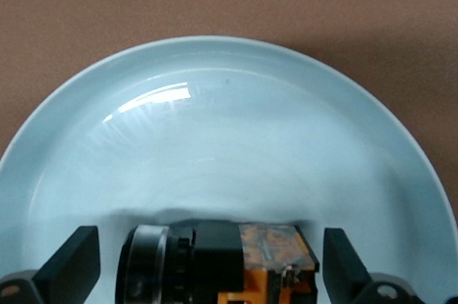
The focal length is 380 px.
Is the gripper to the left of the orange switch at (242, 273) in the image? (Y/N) Y
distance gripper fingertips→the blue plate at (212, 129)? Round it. 5 centimeters
